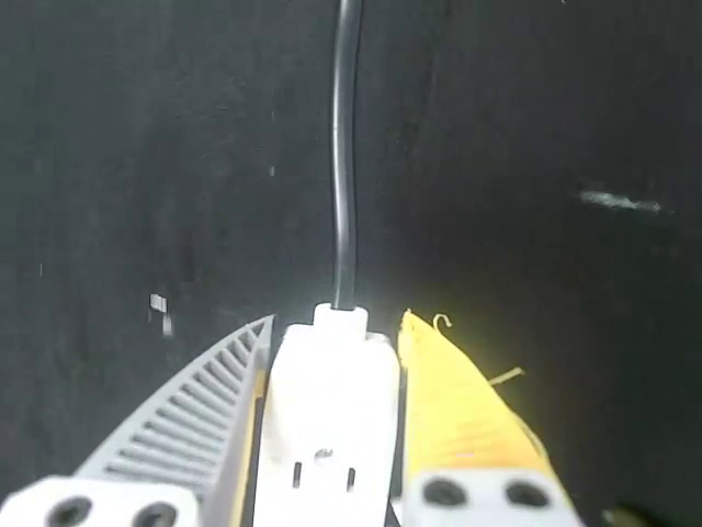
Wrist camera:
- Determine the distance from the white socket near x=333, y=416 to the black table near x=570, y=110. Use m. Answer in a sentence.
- A straight line from the white socket near x=333, y=416 to the black table near x=570, y=110 would be 0.144 m long.
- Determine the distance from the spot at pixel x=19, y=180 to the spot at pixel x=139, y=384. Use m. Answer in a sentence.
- A straight line from the spot at pixel x=19, y=180 to the spot at pixel x=139, y=384 would be 0.091 m long.
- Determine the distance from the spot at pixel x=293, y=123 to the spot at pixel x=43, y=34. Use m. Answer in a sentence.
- A straight line from the spot at pixel x=293, y=123 to the spot at pixel x=43, y=34 would be 0.098 m long.
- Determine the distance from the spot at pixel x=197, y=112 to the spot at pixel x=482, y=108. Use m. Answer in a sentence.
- A straight line from the spot at pixel x=197, y=112 to the spot at pixel x=482, y=108 would be 0.106 m long.
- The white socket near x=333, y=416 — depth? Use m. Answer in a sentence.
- From the lens, the white socket near x=333, y=416 is about 0.117 m away.
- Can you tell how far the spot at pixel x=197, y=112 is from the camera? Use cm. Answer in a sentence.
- The z-distance from the camera to the spot at pixel x=197, y=112 is 18.7 cm.
